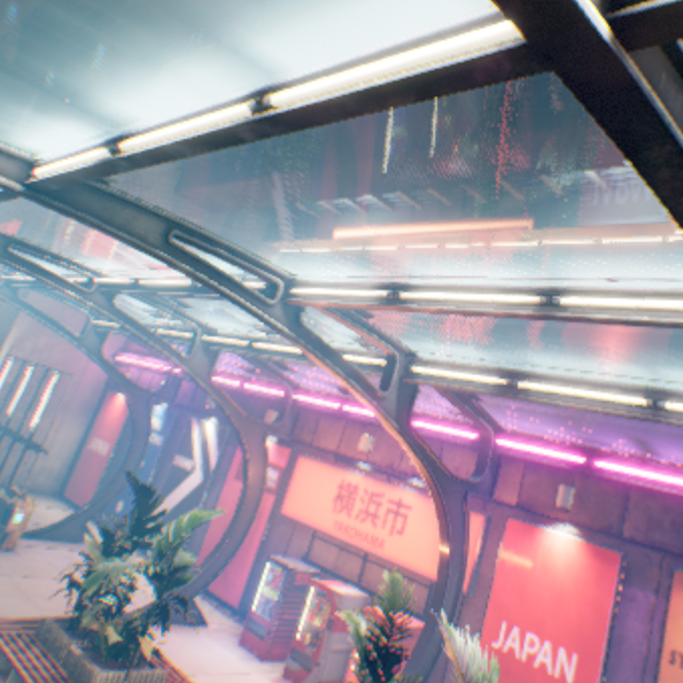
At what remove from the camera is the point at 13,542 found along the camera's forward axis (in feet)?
67.2

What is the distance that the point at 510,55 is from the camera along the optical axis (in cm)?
255

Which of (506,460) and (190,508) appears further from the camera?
(190,508)

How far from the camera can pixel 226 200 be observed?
30.2 m

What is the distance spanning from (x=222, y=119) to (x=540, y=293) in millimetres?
3689

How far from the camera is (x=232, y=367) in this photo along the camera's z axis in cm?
2392

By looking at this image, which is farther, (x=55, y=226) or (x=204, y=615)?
(x=55, y=226)

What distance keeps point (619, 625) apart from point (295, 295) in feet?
26.9

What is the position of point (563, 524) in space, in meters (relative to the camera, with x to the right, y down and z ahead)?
(4.48, 3.61, 12.80)

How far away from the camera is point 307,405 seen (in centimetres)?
1830

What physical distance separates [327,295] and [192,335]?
29.1 ft

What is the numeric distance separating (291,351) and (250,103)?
10.5 meters

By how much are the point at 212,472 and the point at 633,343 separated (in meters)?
24.0

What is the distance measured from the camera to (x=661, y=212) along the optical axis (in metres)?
18.1

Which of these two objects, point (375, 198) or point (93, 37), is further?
point (375, 198)

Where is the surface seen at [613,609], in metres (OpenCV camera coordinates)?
(4.92, 4.75, 11.49)

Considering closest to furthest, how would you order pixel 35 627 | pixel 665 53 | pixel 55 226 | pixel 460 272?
pixel 665 53 → pixel 35 627 → pixel 55 226 → pixel 460 272

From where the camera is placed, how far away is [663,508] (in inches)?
446

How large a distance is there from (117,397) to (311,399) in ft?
45.3

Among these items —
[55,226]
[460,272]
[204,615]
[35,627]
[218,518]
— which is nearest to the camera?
[35,627]

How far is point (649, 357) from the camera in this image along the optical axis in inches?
1313

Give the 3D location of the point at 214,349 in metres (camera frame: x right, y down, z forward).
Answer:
(-3.01, 0.08, 17.14)

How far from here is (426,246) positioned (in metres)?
27.1
